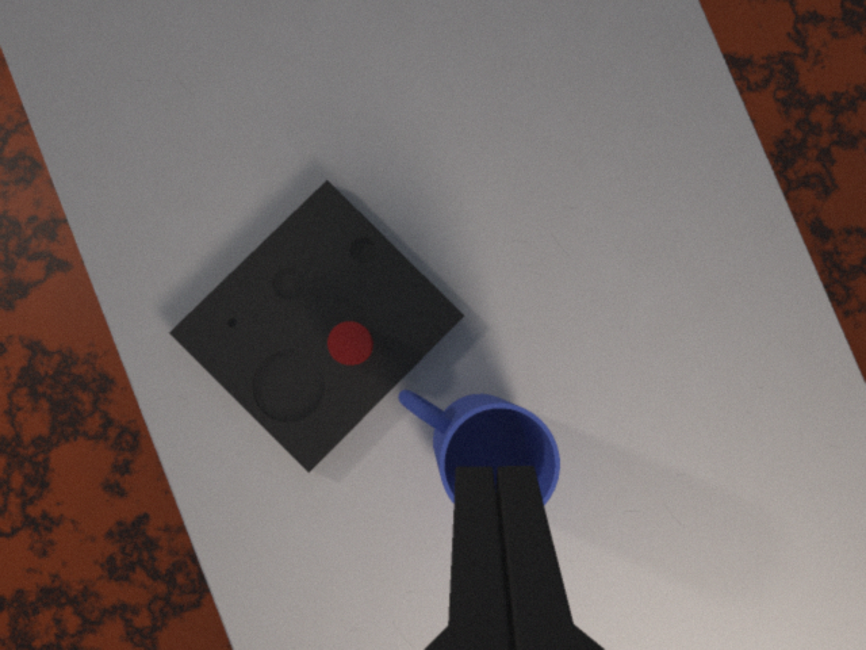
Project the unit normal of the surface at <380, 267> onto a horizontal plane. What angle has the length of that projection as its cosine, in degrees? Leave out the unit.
90

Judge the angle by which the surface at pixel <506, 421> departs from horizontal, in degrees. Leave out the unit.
1

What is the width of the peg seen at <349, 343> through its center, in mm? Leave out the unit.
31

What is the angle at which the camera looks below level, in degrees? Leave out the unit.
86

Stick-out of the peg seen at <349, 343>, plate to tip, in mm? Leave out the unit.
23

